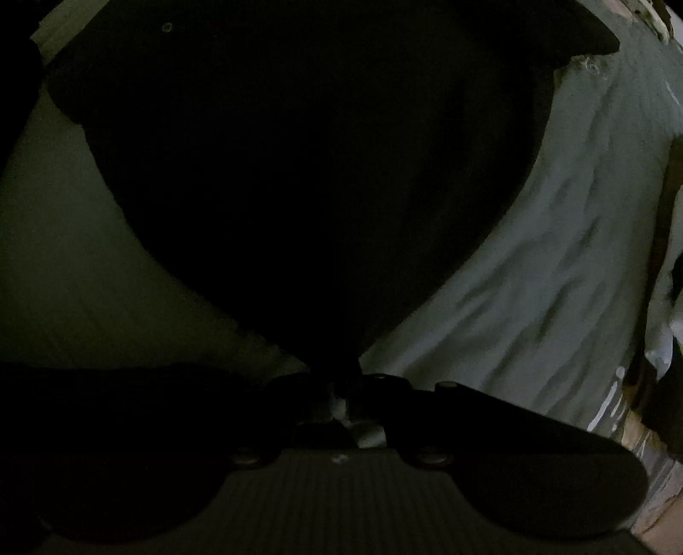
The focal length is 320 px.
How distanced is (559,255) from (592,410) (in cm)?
16.1

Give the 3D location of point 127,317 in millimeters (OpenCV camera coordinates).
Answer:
(-159, 21, 198)

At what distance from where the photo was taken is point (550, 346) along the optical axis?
22.7cm

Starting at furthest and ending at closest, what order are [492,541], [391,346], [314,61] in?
[391,346] > [314,61] > [492,541]

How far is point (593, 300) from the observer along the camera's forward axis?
0.758 feet

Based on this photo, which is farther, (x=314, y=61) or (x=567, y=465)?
(x=314, y=61)

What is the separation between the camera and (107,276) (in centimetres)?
19.6

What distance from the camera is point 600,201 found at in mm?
237

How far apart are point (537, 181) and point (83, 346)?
40.8 centimetres

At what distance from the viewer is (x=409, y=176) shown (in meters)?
0.18

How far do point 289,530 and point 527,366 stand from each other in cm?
24.7

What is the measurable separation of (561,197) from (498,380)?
0.17 m

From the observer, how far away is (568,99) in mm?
241

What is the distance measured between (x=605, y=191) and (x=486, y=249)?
0.18 meters

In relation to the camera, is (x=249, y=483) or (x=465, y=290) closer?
(x=249, y=483)

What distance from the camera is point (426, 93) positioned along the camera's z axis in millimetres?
182

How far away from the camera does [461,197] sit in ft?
0.64

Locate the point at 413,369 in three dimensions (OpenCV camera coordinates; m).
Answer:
(0.051, 0.057, 0.217)

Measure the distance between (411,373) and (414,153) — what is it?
14.8cm

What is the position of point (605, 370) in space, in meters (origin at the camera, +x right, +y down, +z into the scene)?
(0.258, 0.080, 0.226)

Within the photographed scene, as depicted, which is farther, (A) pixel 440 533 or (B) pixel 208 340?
(B) pixel 208 340

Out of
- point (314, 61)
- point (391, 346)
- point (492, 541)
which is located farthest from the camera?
point (391, 346)

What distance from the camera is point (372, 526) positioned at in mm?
39
